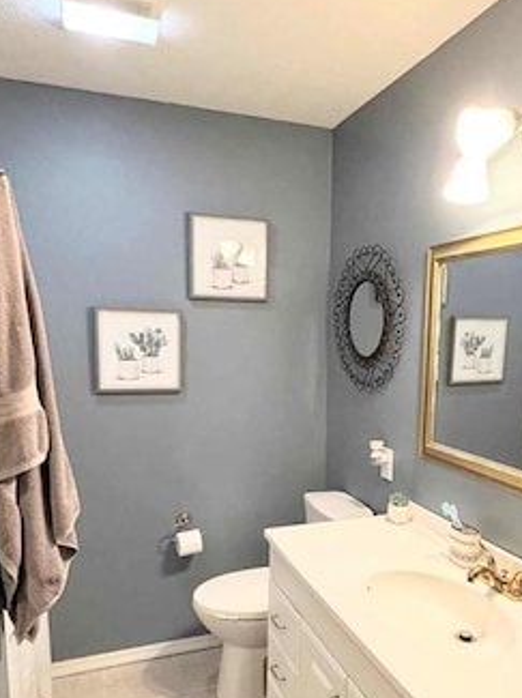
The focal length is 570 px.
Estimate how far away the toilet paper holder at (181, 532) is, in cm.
253.1
